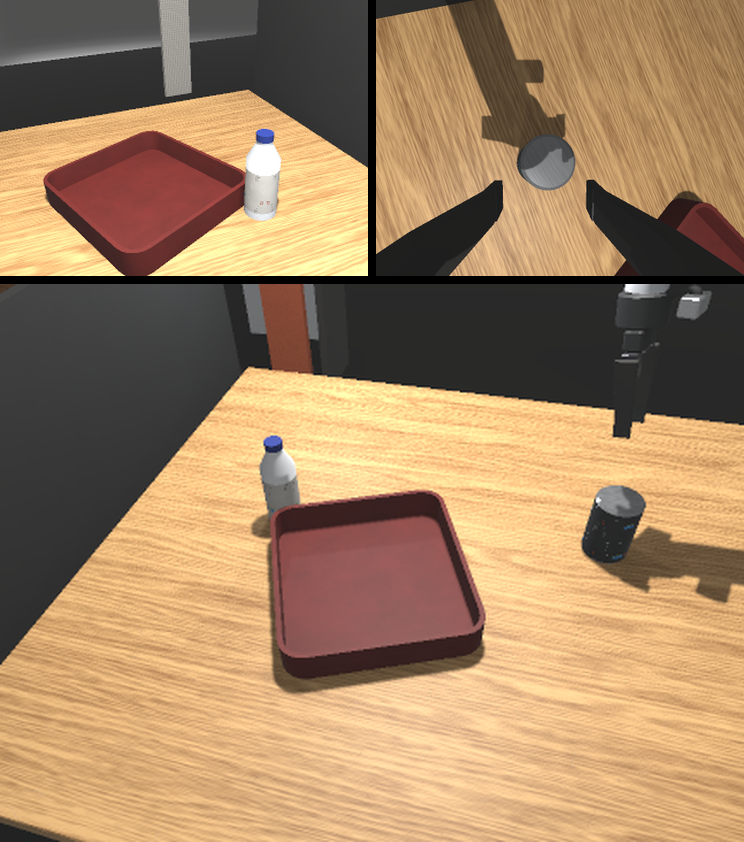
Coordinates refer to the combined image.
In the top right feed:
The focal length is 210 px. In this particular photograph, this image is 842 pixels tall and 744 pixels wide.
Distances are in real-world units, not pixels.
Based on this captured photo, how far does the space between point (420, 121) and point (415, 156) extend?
2.37 inches

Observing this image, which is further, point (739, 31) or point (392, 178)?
point (739, 31)

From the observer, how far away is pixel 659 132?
44.4 centimetres

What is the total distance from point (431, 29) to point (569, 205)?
0.40 meters

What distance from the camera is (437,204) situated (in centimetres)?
32.2

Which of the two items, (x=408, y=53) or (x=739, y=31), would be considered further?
(x=739, y=31)

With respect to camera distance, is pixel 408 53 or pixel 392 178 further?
pixel 408 53

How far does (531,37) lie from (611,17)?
0.18 meters

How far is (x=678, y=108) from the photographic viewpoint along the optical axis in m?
0.46

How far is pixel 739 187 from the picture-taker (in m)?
0.48

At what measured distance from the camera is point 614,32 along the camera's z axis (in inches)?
17.63

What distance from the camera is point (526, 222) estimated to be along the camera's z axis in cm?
35.4

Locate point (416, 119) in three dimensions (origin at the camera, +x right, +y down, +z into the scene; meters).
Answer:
(-0.241, -0.032, 0.330)

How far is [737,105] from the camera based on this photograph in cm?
50.5

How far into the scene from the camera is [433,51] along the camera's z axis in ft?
1.15

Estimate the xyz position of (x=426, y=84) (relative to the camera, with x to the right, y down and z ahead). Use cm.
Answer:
(-22.9, -9.1, 34.1)

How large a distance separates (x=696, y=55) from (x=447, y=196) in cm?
59.3
